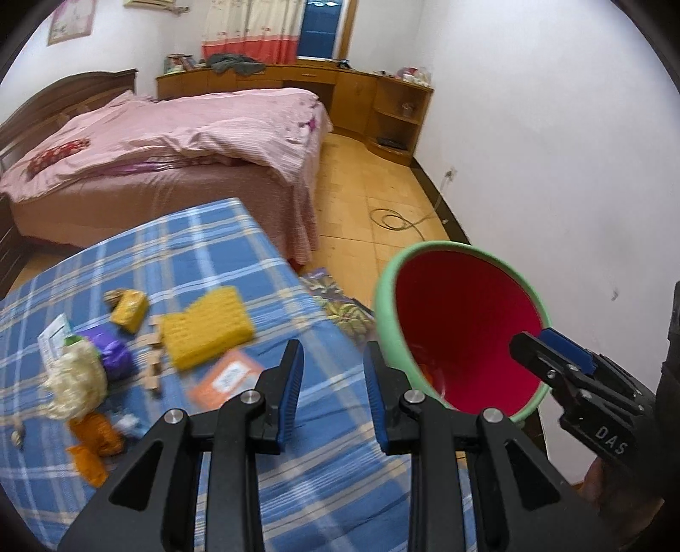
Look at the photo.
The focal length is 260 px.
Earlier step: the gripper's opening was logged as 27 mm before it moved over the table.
1. What is the distance between the camera and the red bin at (463, 336), in cm?
Roughly 40.8 centimetres.
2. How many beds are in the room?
There is one bed in the room.
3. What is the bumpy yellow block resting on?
The bumpy yellow block is resting on the blue plaid cloth.
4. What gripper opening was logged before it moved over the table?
27 mm
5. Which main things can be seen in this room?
In view are a bed with pink bedding, a wooden desk, a curtained window, a table with a plaid cloth and small items on it, a green-rimmed bin and a black gripper.
